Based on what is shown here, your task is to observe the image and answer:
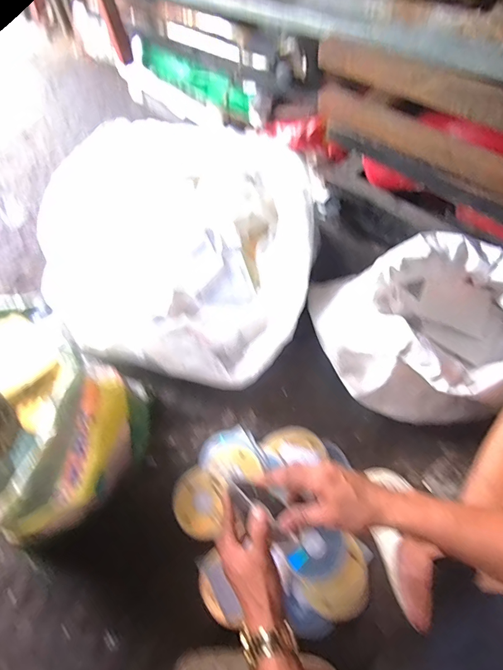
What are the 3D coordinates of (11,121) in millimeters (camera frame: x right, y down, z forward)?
(-827, -737, 1357)

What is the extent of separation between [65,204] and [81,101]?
0.816 metres

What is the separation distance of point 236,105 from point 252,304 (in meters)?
0.573

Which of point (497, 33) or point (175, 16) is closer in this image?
point (497, 33)

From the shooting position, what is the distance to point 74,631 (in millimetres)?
702

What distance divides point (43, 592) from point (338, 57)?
111.1cm

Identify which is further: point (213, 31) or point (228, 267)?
point (213, 31)

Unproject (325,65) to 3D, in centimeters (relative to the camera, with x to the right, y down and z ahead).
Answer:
(13.8, -50.4, 73.4)

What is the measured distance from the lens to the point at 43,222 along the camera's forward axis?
0.781m

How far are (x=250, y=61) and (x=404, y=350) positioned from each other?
0.784 meters

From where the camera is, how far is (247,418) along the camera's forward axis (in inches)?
33.86

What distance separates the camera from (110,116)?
1308 mm

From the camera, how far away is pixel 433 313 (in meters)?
0.794

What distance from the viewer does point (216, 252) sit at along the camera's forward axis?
79.0 cm

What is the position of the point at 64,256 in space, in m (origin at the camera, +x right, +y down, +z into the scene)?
(-0.386, -0.162, 0.810)

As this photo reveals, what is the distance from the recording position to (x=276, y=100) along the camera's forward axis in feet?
3.195

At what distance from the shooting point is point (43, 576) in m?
0.731

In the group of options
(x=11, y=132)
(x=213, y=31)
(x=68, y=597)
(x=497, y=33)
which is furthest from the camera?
(x=11, y=132)

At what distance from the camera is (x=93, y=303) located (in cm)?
84.2

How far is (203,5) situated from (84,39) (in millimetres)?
855

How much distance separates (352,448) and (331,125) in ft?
2.203

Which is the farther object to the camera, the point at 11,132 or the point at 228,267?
the point at 11,132

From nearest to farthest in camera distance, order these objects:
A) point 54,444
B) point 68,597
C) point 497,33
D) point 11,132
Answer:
1. point 54,444
2. point 497,33
3. point 68,597
4. point 11,132
